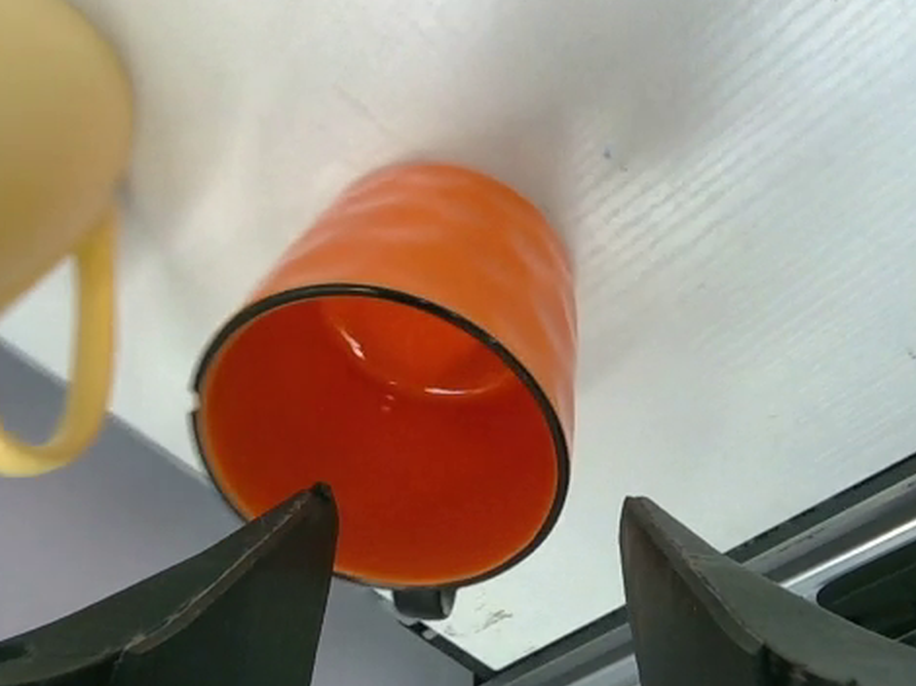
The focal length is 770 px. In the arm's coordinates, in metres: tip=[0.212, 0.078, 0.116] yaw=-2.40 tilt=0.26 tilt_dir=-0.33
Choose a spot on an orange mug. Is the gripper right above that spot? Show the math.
Orange mug: pixel (396, 365)
Where the gripper would land: (532, 267)
Gap right in the image ≈ -0.043 m
Gap up in the image ≈ -0.035 m
Image right, in the arm's axes = (cos(yaw), sin(yaw)) = (cos(-2.40), sin(-2.40)) = (-0.737, -0.675)
Image up, in the arm's axes = (-sin(yaw), cos(yaw)) = (0.675, -0.737)
Move = gap right × image right + gap up × image up = -0.043 × (-0.737, -0.675) + (-0.035) × (0.675, -0.737) = (0.008, 0.055) m
Goal = tip + move = (0.212, 0.078) + (0.008, 0.055) = (0.220, 0.133) m
Length of the move = √(0.008² + 0.055²) = 0.056 m
Lined up (within 0.02 m)? 0.056 ≥ 0.02, so no
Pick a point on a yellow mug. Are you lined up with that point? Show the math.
Yellow mug: pixel (2, 88)
Where the gripper would land: (532, 267)
Gap right in the image ≈ -0.111 m
Gap up in the image ≈ 0.062 m
Image right, in the arm's axes = (cos(yaw), sin(yaw)) = (cos(-2.40), sin(-2.40)) = (-0.737, -0.675)
Image up, in the arm's axes = (-sin(yaw), cos(yaw)) = (0.675, -0.737)
Move = gap right × image right + gap up × image up = -0.111 × (-0.737, -0.675) + 0.062 × (0.675, -0.737) = (0.124, 0.029) m
Goal = tip + move = (0.212, 0.078) + (0.124, 0.029) = (0.336, 0.107) m
Length of the move = √(0.124² + 0.029²) = 0.127 m
Lined up (within 0.02 m)? 0.127 ≥ 0.02, so no
